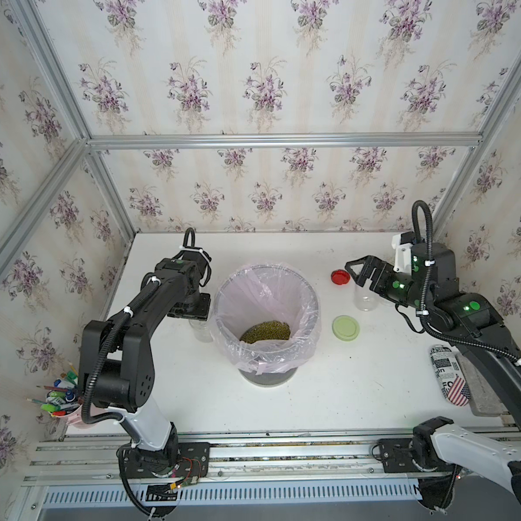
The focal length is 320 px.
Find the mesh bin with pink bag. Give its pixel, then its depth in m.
(266, 322), 0.952 m
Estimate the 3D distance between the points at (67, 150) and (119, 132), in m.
0.15
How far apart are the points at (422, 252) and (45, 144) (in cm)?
92.0
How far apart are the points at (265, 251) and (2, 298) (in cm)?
76.0
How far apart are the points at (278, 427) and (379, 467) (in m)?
0.25
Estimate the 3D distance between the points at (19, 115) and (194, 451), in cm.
88.8
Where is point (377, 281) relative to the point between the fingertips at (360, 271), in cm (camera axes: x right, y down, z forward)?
0.5, 1.7, -10.8
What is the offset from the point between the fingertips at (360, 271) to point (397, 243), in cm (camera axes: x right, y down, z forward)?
5.7, -6.0, -7.4
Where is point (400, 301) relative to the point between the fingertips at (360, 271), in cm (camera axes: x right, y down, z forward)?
4.2, 5.4, -12.5
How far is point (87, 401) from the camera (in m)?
0.40
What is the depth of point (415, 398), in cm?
84.4
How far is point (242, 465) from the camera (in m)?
0.74
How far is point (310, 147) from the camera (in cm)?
102.5
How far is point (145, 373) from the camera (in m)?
0.48
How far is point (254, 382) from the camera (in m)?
0.85
